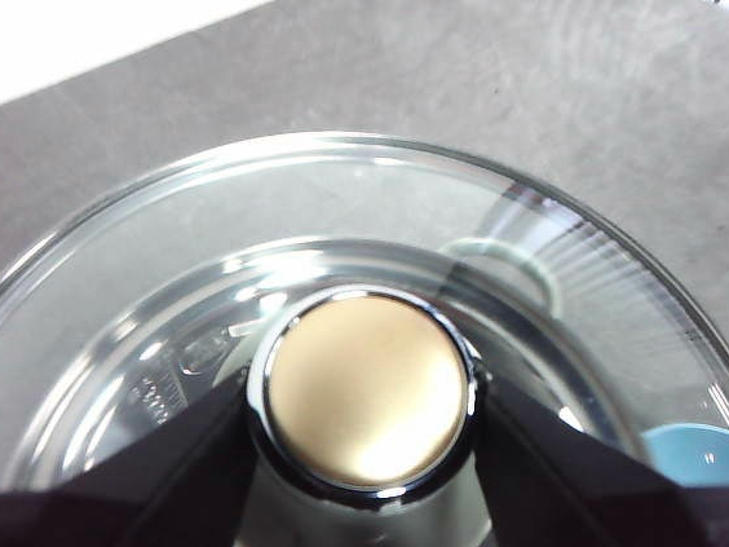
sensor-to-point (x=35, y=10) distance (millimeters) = 528
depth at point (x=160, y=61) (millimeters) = 602
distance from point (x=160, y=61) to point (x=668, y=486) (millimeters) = 632
